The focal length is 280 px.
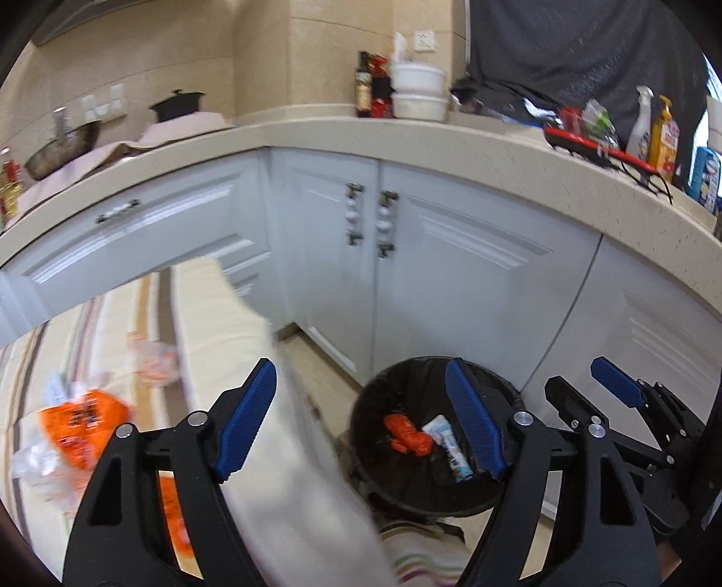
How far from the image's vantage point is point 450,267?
403mm

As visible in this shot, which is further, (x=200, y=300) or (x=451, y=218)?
(x=451, y=218)

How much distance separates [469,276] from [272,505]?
0.365 meters

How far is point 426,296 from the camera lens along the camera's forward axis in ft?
1.517

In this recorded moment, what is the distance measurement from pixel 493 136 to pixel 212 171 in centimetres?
61.2

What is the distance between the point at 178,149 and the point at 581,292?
0.771 metres

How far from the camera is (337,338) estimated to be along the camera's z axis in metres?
0.787

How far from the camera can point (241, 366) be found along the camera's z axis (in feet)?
0.722

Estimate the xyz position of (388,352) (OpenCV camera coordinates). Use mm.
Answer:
(59, 137, 621)

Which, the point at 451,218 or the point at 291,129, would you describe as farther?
the point at 291,129

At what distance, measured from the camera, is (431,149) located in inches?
12.03

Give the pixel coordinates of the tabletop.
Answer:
(113, 316)

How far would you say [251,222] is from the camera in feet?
2.344

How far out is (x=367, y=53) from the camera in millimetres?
625

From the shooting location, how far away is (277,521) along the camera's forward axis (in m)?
0.120

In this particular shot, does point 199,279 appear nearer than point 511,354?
Yes

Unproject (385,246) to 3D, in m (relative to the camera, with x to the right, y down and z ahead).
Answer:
(0.038, -0.075, 0.459)

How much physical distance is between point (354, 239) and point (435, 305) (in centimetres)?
18.8
